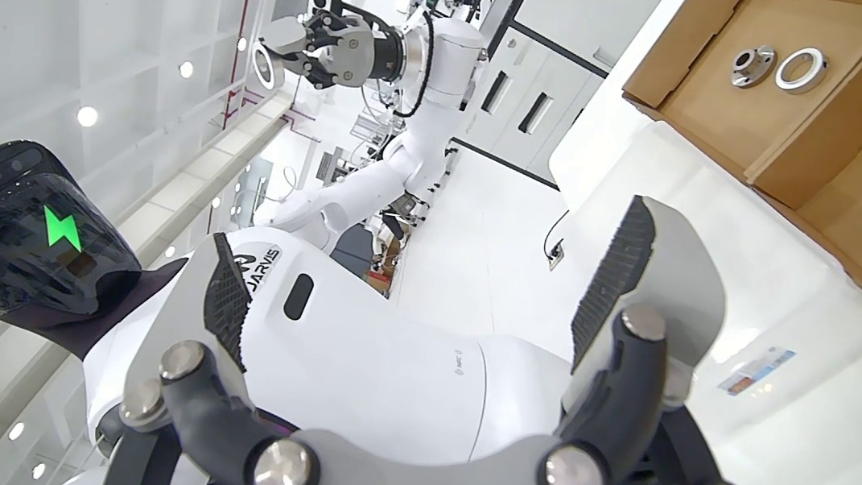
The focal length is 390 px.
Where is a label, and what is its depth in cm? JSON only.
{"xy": [754, 370], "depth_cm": 33.8}
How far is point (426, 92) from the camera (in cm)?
54.6
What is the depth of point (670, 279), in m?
0.076
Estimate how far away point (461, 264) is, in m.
3.690
